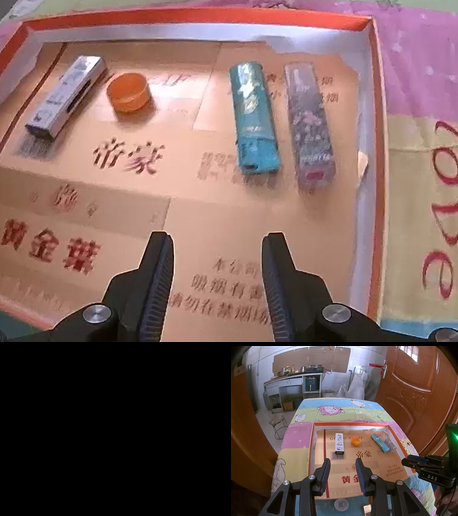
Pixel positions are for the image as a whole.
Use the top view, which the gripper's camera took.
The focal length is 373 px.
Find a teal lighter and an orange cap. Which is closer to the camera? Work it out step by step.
Teal lighter: at (255, 117), depth: about 21.6 cm
Orange cap: at (130, 92), depth: about 24.7 cm
Depths: 21.6 < 24.7
Answer: teal lighter
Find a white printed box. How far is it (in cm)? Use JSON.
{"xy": [65, 97], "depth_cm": 25.2}
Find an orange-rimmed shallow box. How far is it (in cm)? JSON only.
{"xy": [375, 121], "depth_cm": 19.6}
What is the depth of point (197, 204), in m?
0.20
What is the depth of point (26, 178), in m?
0.23
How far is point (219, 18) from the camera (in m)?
0.26
